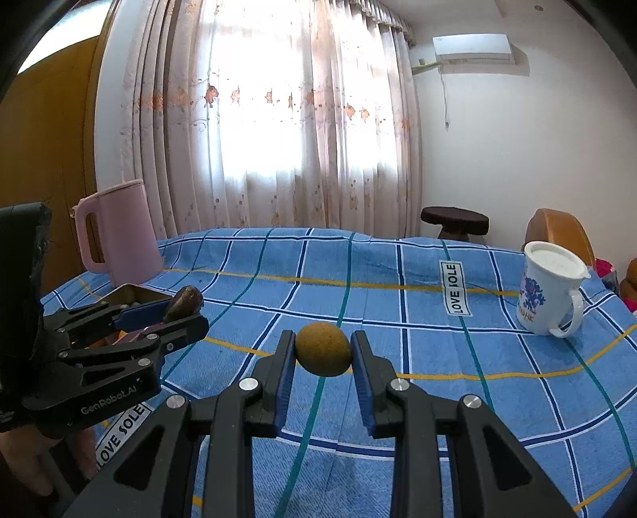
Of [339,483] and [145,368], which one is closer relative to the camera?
[145,368]

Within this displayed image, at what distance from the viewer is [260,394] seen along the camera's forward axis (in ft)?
0.25

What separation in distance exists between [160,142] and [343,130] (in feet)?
3.72

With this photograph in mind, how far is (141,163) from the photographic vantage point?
74.7 centimetres

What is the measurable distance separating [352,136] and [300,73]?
0.60m

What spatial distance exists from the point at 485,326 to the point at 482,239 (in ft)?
7.22

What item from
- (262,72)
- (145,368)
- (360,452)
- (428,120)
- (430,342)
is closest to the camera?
(145,368)

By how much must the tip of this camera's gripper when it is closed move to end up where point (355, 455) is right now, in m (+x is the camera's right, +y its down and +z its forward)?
(0.022, 0.088, 0.004)

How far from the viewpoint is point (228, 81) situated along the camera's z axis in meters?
0.87

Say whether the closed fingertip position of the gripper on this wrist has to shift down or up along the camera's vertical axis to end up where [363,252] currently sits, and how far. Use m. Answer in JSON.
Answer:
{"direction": "up", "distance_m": 0.070}

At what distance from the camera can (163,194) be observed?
869 millimetres

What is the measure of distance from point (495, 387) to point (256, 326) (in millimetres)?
265

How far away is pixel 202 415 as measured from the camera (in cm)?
6.4

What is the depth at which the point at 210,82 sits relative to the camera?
31.64 inches

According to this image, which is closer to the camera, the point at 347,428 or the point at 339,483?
the point at 339,483

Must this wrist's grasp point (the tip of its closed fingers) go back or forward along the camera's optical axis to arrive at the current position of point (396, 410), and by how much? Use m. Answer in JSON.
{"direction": "back", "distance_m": 0.061}

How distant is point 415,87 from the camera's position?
1824 mm

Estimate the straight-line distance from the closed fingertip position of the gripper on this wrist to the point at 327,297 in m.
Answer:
0.20

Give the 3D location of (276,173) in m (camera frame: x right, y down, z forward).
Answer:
(-0.246, -0.549, 1.243)

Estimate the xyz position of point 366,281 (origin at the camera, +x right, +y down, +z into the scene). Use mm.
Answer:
(66, 10, 348)

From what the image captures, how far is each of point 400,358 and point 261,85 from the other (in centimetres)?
139.8

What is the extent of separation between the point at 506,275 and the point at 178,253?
2.086 ft

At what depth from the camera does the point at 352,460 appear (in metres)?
0.13

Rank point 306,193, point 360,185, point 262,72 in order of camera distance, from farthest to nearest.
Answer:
point 360,185, point 306,193, point 262,72

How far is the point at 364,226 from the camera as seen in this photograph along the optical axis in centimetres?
184.4

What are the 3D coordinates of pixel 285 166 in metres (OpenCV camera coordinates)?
(-0.203, -0.610, 1.277)

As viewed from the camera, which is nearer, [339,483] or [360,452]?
[339,483]
